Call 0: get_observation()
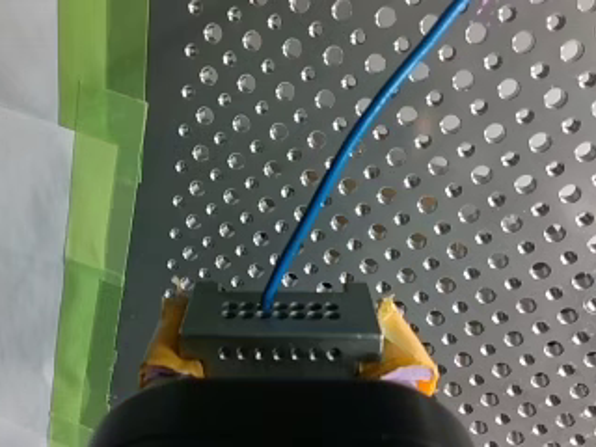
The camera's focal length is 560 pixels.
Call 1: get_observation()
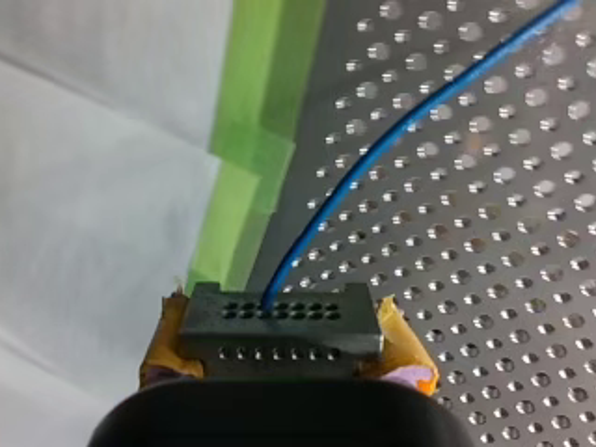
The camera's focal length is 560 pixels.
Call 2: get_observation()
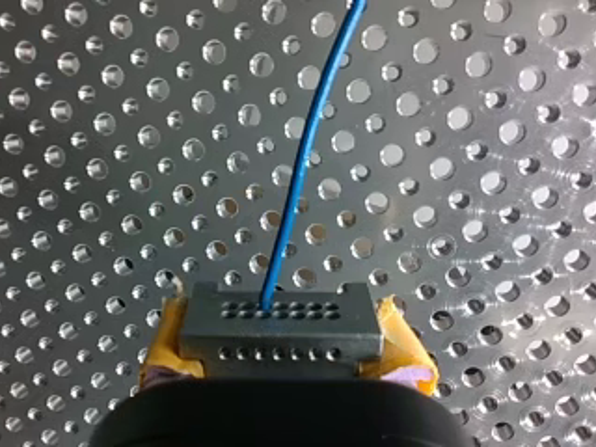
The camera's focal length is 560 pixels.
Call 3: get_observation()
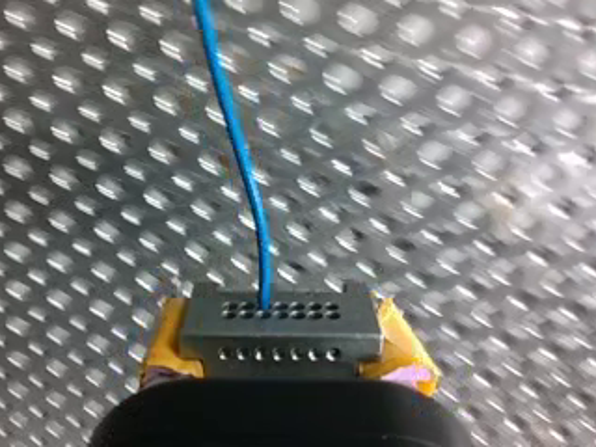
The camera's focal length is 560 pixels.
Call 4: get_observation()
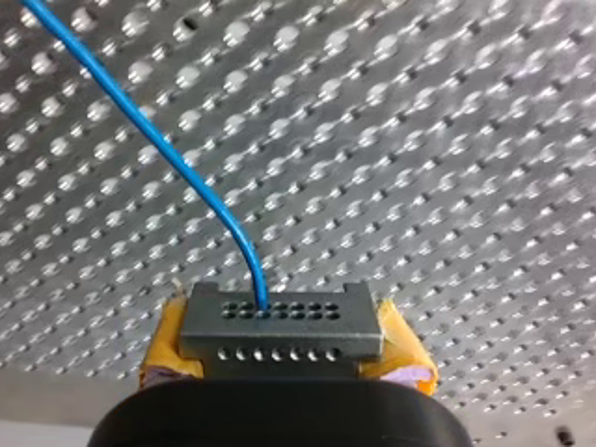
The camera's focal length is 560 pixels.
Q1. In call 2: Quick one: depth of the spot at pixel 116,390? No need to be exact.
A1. 27 cm

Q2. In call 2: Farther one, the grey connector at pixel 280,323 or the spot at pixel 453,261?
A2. the spot at pixel 453,261

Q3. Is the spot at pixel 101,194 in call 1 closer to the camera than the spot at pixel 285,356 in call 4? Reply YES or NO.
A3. NO

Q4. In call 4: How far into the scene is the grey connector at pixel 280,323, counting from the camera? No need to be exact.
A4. 12 cm

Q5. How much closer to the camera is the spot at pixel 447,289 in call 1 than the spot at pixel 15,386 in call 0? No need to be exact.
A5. 7 cm

